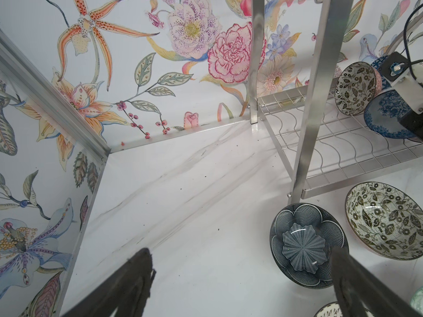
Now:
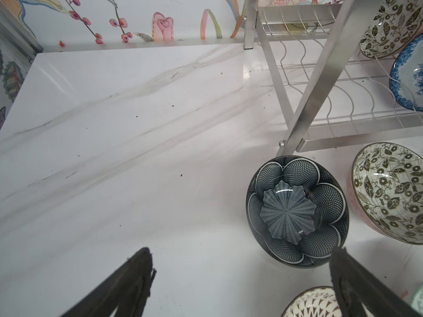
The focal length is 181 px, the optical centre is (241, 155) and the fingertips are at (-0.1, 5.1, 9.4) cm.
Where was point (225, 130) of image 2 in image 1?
[246, 189]
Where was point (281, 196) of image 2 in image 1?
[296, 236]
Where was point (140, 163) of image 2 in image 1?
[187, 224]
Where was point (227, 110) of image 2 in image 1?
[245, 172]
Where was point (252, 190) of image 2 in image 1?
[273, 234]
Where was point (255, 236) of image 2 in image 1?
[280, 269]
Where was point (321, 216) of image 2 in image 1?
[329, 247]
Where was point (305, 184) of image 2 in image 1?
[313, 224]
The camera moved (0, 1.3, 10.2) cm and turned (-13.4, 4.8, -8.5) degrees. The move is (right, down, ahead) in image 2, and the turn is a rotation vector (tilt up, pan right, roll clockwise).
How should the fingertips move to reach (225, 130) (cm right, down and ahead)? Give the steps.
Same point in image 1: (246, 189)
Lens distortion: small, but non-square pixels can throw off triangulation
Depth ≈ 30.9 cm
Right of the camera ≈ -2.8 cm
Down from the camera ≈ -4.0 cm
From the fingertips = (right, down, depth) - fingertips = (-2.8, -4.0, 30.9) - (-0.1, 5.1, 9.4) = (-2.7, -9.1, 21.5) cm
Between the fingers? no
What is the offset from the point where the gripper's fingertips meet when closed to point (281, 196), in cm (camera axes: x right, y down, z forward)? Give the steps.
Same point in image 1: (296, 236)
Lens distortion: small, but non-square pixels can throw off triangulation
Depth ≈ 24.9 cm
Right of the camera ≈ 5.4 cm
Down from the camera ≈ 5.3 cm
From the fingertips = (right, down, depth) - fingertips = (5.4, 5.3, 24.9) - (-0.1, 5.1, 9.4) = (5.5, 0.2, 15.5) cm
Between the fingers? no
